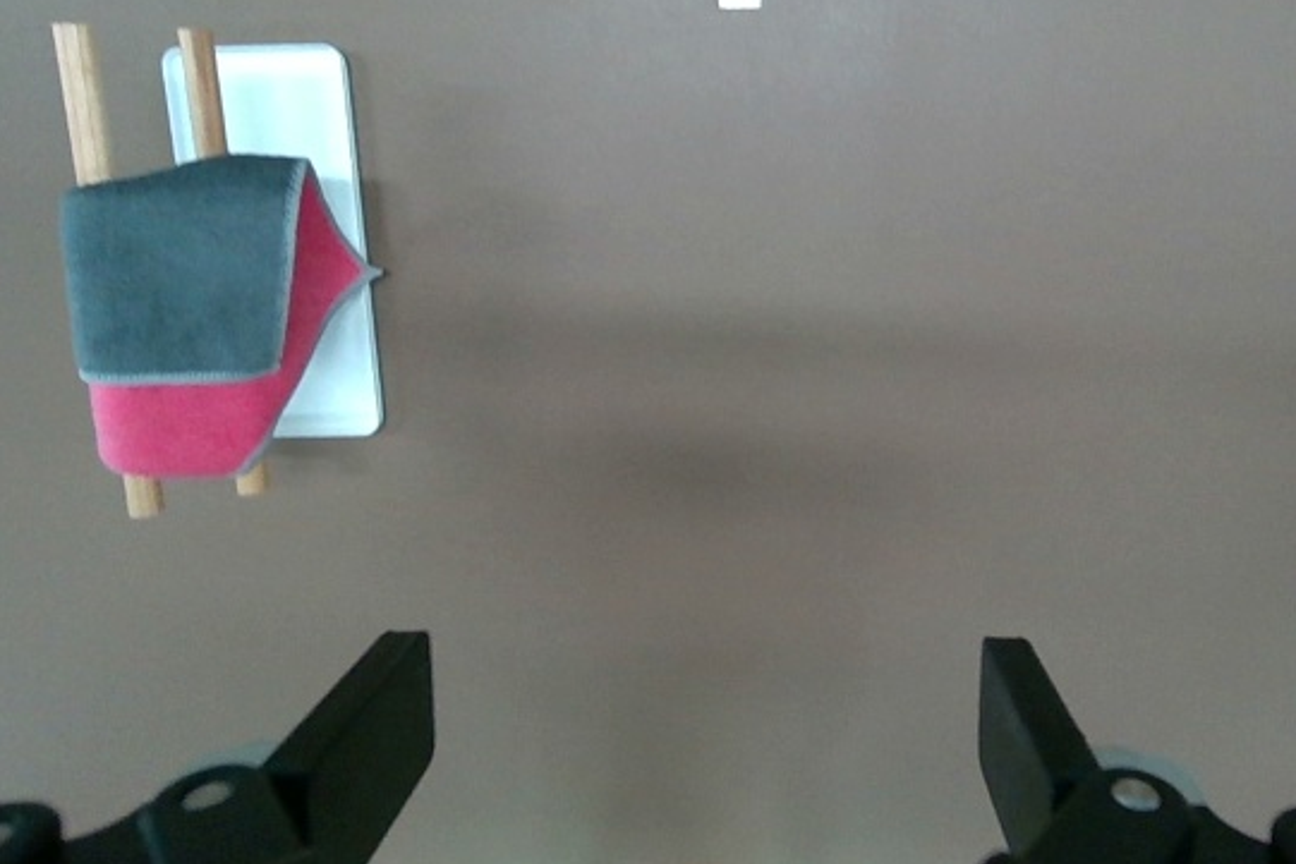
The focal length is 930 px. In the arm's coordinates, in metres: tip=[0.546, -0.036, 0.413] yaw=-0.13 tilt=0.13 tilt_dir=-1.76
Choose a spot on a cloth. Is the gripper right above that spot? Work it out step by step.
Cloth: at (200, 319)
Going straight down, the gripper lands at: (757, 257)
Offset right in the image ≈ -0.271 m
Offset up in the image ≈ -0.004 m
Image right, in the arm's axes = (cos(yaw), sin(yaw)) = (cos(-0.13), sin(-0.13)) = (0.992, -0.130)
Image up, in the arm's axes = (-sin(yaw), cos(yaw)) = (0.130, 0.992)
Move = offset right * image right + offset up * image up = -0.271 * (0.992, -0.130) + (-0.004) * (0.130, 0.992) = (-0.269, 0.031) m
New position = tip + move = (0.546, -0.036) + (-0.269, 0.031) = (0.277, -0.005) m
Distance to move = sqrt((-0.269)^2 + 0.031^2) = 0.271 m
Lined up (within 0.02 m)? 0.271 >= 0.02, so no
